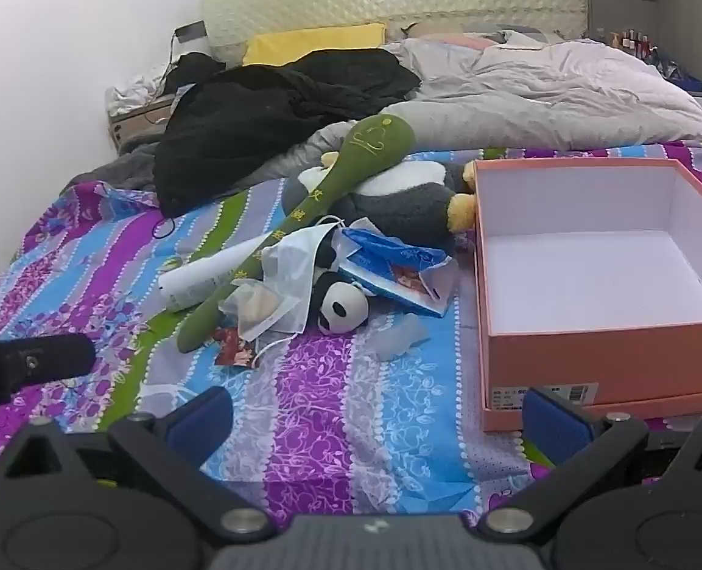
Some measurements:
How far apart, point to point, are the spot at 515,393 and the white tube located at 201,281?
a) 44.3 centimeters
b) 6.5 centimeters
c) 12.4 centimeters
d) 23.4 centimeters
a) 44.3 centimeters
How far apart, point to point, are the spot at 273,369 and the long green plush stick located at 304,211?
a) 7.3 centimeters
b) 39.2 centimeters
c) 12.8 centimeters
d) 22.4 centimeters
d) 22.4 centimeters
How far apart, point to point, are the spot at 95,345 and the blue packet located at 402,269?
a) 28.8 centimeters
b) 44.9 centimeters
b) 44.9 centimeters
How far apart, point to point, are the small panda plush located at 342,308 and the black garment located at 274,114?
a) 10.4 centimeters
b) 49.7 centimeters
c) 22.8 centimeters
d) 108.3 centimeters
b) 49.7 centimeters
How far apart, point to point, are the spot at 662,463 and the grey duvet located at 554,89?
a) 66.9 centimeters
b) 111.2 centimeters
b) 111.2 centimeters
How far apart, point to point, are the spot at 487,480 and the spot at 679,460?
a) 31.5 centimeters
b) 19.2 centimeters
a) 31.5 centimeters
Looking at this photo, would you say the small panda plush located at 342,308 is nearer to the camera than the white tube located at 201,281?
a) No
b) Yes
b) Yes
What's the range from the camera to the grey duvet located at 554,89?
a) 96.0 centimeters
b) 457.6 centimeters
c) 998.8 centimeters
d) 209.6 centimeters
a) 96.0 centimeters
